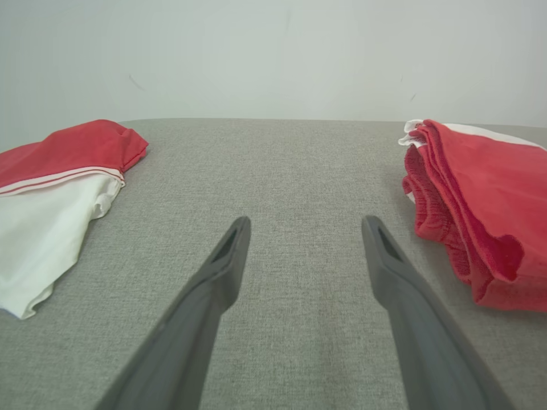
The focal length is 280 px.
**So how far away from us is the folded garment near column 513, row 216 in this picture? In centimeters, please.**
Roughly 15.8 cm.

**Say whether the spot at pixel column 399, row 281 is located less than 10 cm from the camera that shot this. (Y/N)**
Y.

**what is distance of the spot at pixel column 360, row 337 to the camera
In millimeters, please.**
Roughly 160 mm.

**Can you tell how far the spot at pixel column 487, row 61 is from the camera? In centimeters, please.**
Roughly 51.9 cm.

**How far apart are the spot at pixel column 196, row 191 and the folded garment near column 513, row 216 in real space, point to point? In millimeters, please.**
Roughly 255 mm.

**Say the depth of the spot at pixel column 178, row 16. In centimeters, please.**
Roughly 52.8 cm.

